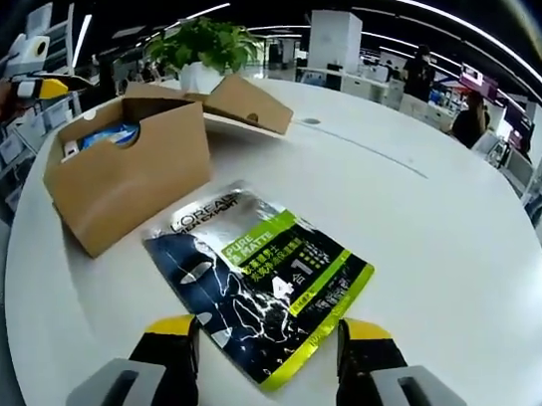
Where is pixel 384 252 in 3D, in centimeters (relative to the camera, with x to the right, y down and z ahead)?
(9.7, 4.0, 15.9)

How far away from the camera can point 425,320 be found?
107 mm

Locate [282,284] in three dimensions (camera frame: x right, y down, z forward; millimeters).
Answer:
(8, 54, 133)

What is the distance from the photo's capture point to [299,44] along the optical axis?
14.916 ft

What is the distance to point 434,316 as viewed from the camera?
108 millimetres

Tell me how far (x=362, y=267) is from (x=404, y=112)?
2778 millimetres

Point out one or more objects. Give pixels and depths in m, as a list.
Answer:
- flat black-and-green foil sachet pack [259,283]: 0.132 m
- white round table [438,223]: 0.191 m
- brown cardboard shoe box [130,173]: 0.143 m

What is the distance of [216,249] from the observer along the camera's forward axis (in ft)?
0.50

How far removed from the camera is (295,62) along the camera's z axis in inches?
189.03

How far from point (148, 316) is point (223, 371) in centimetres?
6.2

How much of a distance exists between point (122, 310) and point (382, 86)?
10.932 ft

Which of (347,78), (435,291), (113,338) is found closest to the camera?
(113,338)

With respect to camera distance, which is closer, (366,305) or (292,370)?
(292,370)

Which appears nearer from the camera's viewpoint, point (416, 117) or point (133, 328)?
point (133, 328)

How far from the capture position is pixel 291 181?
0.23 m

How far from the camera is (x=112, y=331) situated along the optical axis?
93 mm

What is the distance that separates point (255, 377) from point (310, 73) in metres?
4.22

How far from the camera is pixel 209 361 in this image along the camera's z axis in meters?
0.09
